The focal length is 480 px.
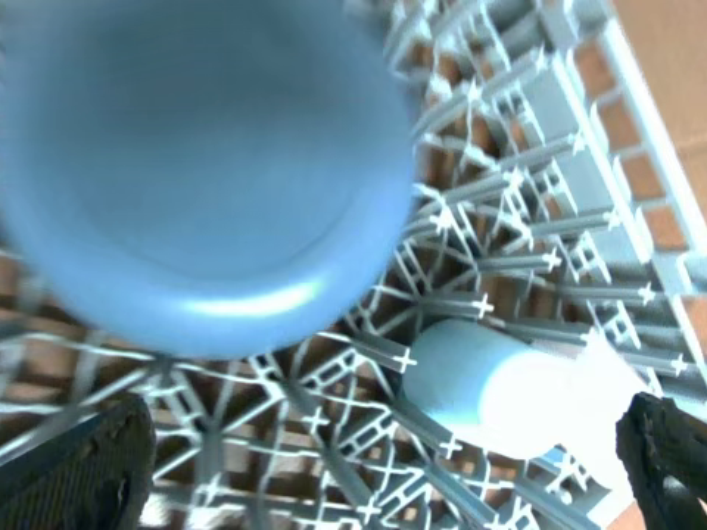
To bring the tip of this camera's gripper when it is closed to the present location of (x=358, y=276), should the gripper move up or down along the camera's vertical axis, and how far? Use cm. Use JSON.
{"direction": "up", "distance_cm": 2.9}

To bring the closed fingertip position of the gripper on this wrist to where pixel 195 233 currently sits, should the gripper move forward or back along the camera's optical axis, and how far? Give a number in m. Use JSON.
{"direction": "forward", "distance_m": 0.104}

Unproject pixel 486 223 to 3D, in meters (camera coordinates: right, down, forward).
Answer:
(0.098, -0.031, 0.345)

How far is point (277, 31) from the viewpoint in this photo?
0.208 meters

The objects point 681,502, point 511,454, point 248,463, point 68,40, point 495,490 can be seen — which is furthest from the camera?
point 495,490

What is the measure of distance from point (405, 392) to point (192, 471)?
0.452 feet

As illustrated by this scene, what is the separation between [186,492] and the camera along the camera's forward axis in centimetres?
28.2

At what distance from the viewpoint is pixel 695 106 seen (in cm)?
36.1

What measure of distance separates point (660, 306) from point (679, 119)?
0.517ft

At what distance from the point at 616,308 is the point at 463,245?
151 mm

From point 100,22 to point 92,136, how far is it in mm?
46

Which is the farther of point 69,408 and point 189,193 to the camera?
point 69,408

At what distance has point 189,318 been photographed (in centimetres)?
20.2

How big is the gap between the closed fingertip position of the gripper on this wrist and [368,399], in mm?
231

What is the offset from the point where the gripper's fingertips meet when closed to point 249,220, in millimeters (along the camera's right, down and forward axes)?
(-48, -53, 109)

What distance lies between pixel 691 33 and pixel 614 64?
0.373 ft

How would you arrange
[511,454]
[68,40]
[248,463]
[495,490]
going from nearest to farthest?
1. [68,40]
2. [511,454]
3. [248,463]
4. [495,490]

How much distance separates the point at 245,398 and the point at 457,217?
0.615ft

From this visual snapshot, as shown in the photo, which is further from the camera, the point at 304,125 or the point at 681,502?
the point at 304,125

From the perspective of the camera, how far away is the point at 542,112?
349mm

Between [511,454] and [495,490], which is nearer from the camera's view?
[511,454]

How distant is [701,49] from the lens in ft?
1.107

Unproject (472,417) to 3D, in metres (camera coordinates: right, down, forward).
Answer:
(0.063, 0.081, 0.250)

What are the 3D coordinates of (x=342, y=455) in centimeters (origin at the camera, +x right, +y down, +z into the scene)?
(-0.6, 11.9, 30.0)

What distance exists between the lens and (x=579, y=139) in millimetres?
324

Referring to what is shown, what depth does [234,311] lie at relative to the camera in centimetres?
20.5

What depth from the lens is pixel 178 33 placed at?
0.197 m
